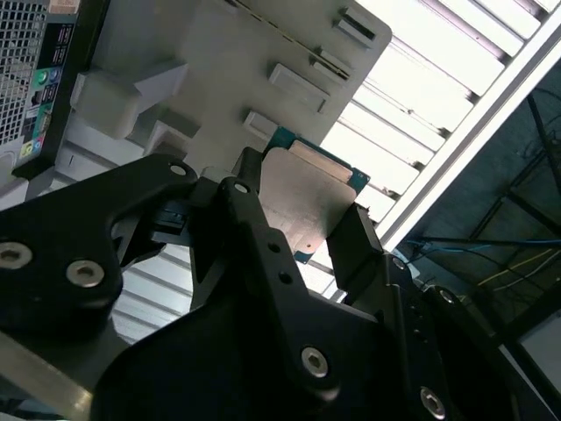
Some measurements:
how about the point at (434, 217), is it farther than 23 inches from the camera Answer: yes
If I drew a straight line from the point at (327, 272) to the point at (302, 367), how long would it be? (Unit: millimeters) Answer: 371 millimeters
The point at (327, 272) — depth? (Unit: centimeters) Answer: 42.2 centimeters
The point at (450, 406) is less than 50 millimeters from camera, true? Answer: no
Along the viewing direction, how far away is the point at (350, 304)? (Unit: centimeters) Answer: 12.0 centimeters
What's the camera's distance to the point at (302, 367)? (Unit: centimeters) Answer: 5.9 centimeters
